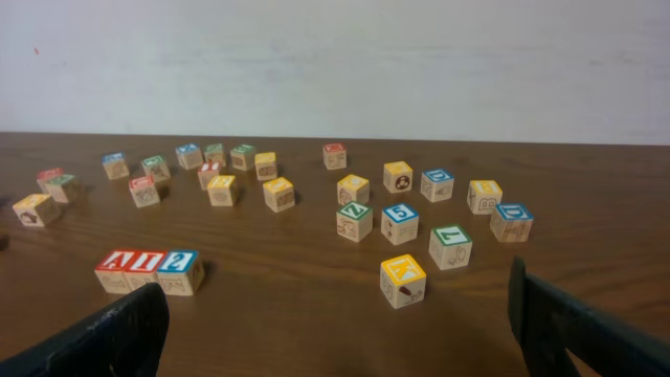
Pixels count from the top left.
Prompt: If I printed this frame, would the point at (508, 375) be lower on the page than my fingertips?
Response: Yes.

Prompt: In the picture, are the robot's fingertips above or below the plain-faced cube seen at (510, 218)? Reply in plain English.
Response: In the picture, the robot's fingertips are below the plain-faced cube seen at (510, 218).

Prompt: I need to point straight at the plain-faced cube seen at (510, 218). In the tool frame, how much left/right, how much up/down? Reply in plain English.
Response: It's 185 mm right and 105 mm down.

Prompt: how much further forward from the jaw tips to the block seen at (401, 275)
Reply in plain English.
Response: 163 mm along the approach axis.

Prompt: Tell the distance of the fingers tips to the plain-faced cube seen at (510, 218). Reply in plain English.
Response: Approximately 319 mm.

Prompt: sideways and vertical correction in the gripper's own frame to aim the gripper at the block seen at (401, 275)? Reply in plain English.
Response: Go 59 mm right and 120 mm down.

